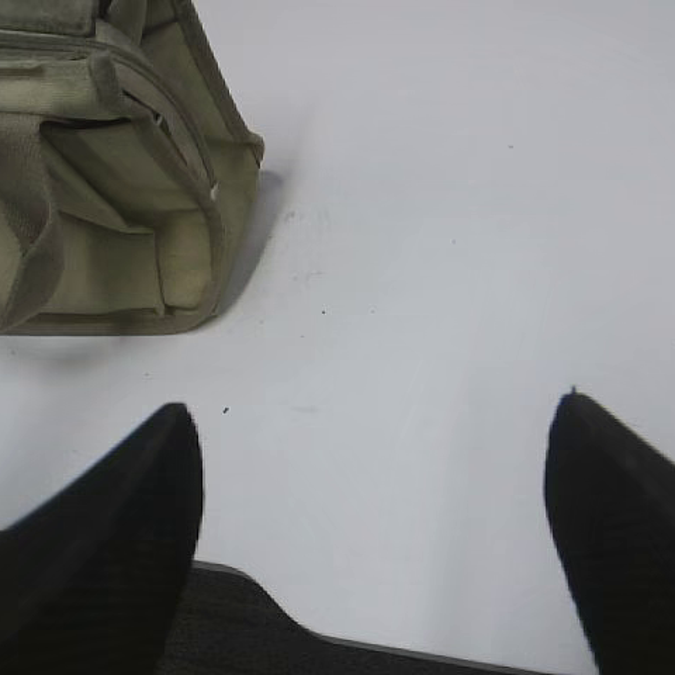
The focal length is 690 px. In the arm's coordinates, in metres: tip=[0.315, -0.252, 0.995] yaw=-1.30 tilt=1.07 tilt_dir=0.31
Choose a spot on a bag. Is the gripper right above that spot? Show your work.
Bag: at (76, 170)
Spot straight below the gripper: (408, 672)
Error right in the picture ≈ -0.150 m
Error up in the picture ≈ 0.210 m
Picture right, in the arm's axes = (cos(yaw), sin(yaw)) = (cos(-1.30), sin(-1.30)) = (0.267, -0.964)
Picture up, in the arm's axes = (-sin(yaw), cos(yaw)) = (0.964, 0.267)
Move = error right · picture right + error up · picture up = -0.150 · (0.267, -0.964) + 0.210 · (0.964, 0.267) = (0.162, 0.201) m
New position = tip + move = (0.315, -0.252) + (0.162, 0.201) = (0.477, -0.051) m
Length of the move = √(0.162² + 0.201²) = 0.258 m
Lined up (within 0.02 m)? 0.258 ≥ 0.02, so no
